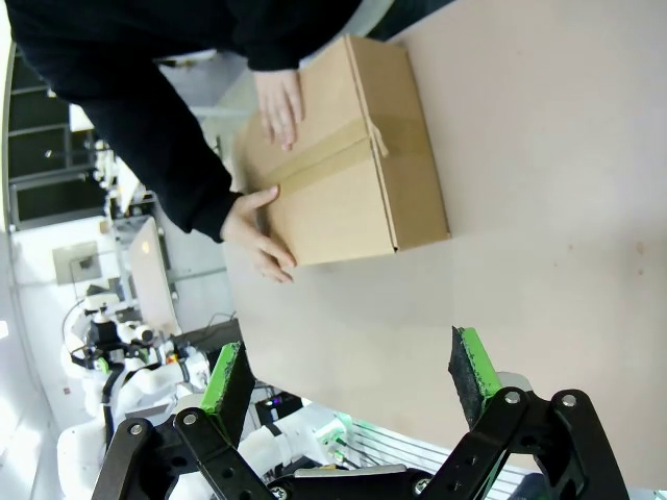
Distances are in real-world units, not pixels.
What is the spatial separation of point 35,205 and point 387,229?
17.086 ft

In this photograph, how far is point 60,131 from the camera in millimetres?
3917

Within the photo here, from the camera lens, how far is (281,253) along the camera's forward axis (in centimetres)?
54.2

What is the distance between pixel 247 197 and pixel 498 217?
0.355 metres

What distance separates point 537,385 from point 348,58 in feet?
1.386

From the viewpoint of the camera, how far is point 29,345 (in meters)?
3.746

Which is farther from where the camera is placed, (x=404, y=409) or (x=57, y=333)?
(x=57, y=333)

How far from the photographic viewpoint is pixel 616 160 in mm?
268

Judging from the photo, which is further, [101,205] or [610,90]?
[101,205]

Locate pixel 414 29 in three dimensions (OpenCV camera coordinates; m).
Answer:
(0.106, -0.285, 0.400)

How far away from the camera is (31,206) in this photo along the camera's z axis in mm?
3822

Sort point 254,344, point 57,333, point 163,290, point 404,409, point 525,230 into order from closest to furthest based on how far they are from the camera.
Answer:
point 525,230
point 404,409
point 254,344
point 163,290
point 57,333

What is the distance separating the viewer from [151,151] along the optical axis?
50.8cm

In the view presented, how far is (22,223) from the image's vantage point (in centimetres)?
376.2

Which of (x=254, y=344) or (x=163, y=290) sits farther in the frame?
(x=163, y=290)

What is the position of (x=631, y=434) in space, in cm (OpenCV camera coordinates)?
(32.5, 18.6, 28.1)

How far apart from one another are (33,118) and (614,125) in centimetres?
561.1

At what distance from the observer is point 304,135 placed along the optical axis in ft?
1.490

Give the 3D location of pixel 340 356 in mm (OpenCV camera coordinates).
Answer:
(23, 173, 676)

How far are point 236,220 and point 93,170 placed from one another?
15.953 feet

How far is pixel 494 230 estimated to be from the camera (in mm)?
392

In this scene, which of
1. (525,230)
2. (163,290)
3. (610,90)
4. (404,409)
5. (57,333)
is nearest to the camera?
(610,90)

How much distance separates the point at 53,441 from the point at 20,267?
2242mm
